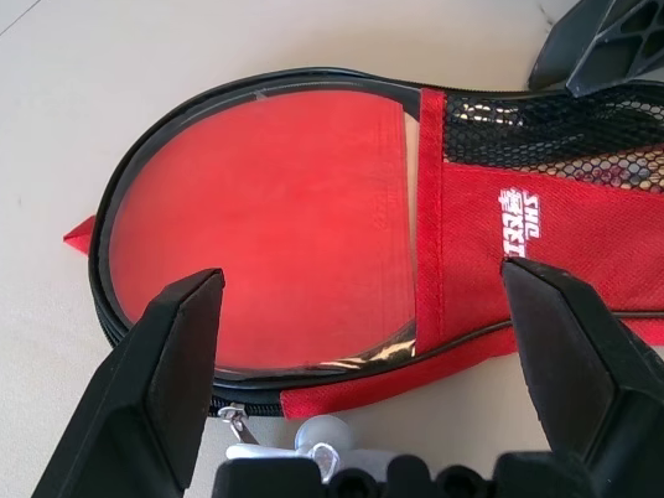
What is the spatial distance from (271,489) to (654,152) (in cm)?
21.1

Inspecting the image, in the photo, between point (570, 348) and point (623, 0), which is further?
point (623, 0)

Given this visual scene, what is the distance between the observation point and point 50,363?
0.205 metres

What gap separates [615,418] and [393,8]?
0.277 meters

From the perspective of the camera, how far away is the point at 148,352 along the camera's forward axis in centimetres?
8.6

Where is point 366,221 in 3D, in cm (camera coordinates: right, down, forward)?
(1.4, -1.2, 20.7)

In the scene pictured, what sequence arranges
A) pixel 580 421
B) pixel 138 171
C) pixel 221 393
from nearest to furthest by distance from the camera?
pixel 580 421, pixel 221 393, pixel 138 171

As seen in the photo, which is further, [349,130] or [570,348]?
[349,130]

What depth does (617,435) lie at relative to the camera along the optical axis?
0.074 meters

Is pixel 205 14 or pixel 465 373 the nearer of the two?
pixel 465 373

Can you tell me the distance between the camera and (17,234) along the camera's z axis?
0.242 metres

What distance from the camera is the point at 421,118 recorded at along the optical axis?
0.748ft

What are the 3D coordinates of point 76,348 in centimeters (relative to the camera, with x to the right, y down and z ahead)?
(-11.0, 4.3, 20.7)

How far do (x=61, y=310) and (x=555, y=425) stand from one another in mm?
208

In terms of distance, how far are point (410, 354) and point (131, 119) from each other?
0.204m

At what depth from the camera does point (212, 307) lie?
116 millimetres

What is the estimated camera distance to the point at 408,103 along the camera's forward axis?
0.235 meters

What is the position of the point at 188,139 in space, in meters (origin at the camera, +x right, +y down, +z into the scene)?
(-0.070, -0.054, 0.241)

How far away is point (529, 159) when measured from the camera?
0.690ft

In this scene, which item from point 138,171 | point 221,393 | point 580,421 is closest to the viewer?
point 580,421

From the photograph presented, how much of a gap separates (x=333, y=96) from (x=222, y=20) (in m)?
0.119

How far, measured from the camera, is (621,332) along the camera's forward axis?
0.081 meters

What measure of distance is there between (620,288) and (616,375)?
0.123 m
